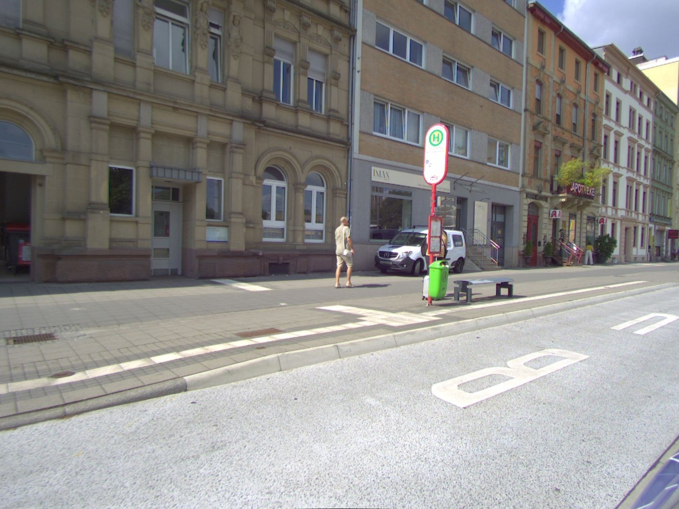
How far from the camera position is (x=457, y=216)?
2108cm

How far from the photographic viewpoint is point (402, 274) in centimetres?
1595

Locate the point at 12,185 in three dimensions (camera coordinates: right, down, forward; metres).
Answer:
(-11.24, -2.28, 14.61)

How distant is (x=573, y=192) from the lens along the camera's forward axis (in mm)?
30643

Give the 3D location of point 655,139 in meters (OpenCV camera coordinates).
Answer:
(32.02, -11.20, 42.14)

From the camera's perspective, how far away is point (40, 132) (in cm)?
1028

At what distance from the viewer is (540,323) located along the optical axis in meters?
7.51

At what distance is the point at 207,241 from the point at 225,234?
2.08ft

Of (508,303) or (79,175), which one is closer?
(508,303)

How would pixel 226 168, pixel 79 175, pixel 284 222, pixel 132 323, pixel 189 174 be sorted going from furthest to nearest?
pixel 284 222 > pixel 226 168 > pixel 189 174 > pixel 79 175 > pixel 132 323

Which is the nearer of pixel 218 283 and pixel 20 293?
pixel 20 293

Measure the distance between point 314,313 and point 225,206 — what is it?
695 centimetres

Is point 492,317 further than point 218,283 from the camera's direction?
No

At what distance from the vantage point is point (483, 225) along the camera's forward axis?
886 inches

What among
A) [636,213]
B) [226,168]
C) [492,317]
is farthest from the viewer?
[636,213]

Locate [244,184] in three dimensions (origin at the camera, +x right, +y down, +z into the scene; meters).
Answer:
(-2.99, -2.12, 13.25)

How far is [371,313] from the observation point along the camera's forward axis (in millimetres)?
7327

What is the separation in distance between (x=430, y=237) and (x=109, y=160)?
28.2ft

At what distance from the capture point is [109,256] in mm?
10818

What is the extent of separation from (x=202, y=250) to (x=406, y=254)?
714 cm

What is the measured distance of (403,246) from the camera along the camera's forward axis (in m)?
15.5

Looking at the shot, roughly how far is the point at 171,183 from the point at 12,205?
642 cm

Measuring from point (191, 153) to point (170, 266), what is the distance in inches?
132
